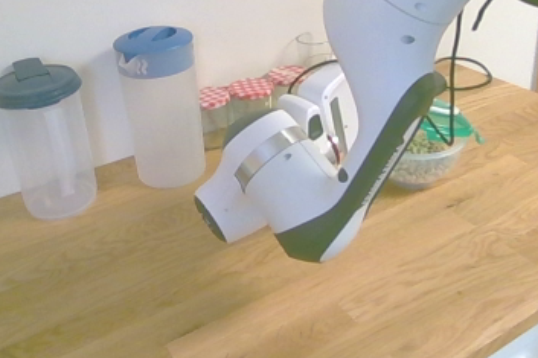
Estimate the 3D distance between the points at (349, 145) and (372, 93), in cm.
31.0
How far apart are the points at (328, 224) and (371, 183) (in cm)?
6.9
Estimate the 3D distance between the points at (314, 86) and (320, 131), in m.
0.060
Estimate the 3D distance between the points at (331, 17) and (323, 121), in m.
0.269
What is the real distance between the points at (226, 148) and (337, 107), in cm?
18.2
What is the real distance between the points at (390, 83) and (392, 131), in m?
0.046
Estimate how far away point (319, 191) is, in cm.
62.6
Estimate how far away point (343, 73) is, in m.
0.529
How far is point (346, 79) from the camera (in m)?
0.530
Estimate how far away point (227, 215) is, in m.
0.696
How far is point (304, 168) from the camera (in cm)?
63.9
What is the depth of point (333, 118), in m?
0.790
